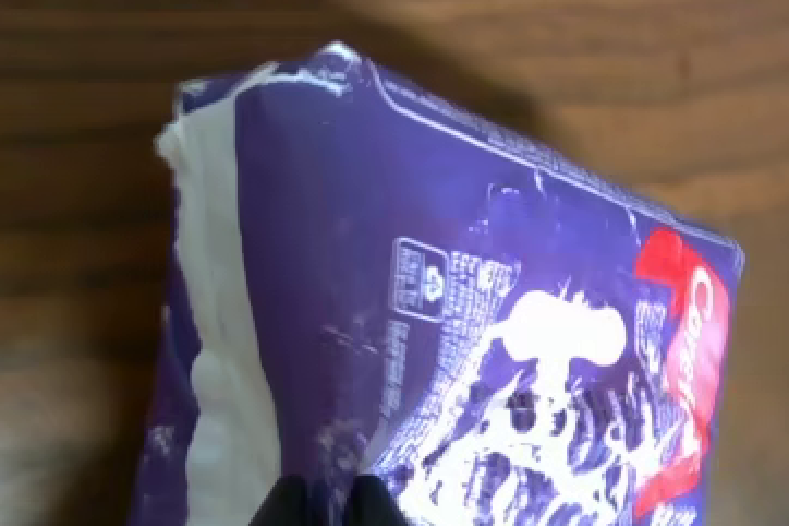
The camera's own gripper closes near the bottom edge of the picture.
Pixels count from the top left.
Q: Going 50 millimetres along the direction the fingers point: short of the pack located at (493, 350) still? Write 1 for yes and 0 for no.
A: 0
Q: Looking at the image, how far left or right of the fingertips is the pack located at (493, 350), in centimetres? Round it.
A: 3 to the right
